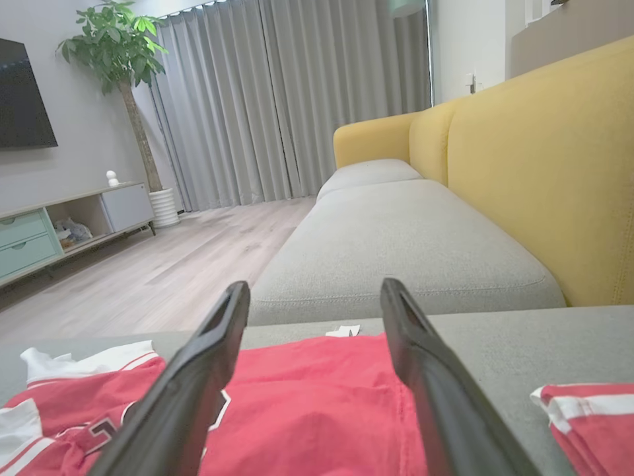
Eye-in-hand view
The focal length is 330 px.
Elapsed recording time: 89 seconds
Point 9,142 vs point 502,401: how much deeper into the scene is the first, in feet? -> Roughly 6.0 feet farther from the camera.
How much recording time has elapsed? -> 89 seconds
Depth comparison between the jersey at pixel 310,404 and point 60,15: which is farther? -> Point 60,15 sits farther back.
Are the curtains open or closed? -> The curtains are drawn closed.
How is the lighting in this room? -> Bright and even
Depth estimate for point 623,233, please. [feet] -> Depth: 1.5 feet.
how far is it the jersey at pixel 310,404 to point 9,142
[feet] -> Straight line: 9.2 feet.
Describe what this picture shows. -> Two dark gripper fingers reach over red and white clothing on a grey and yellow sofa, in a living room with a tall potted plant, grey curtains, a low cabinet and a wall-mounted television.
